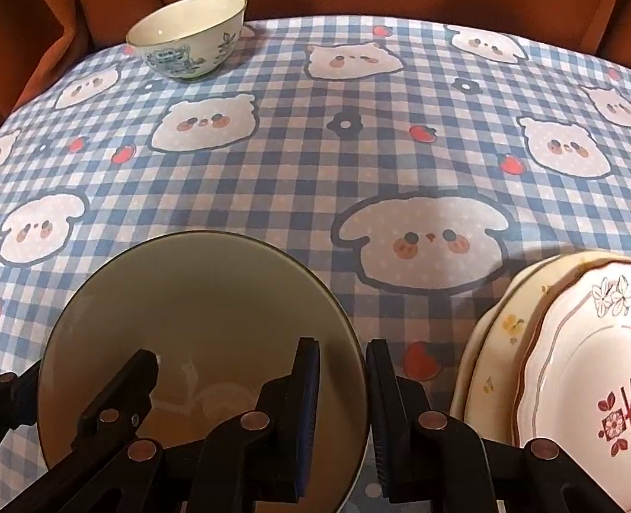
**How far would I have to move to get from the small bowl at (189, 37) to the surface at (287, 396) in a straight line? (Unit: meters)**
Roughly 0.303 meters.

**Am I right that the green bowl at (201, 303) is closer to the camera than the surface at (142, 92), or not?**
Yes.

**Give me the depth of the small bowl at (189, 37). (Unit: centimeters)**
Roughly 26.2 centimeters.

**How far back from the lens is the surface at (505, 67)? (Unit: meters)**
It's 0.340 meters away.

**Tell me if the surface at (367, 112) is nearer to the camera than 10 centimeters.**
No.

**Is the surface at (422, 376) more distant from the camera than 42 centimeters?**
No.

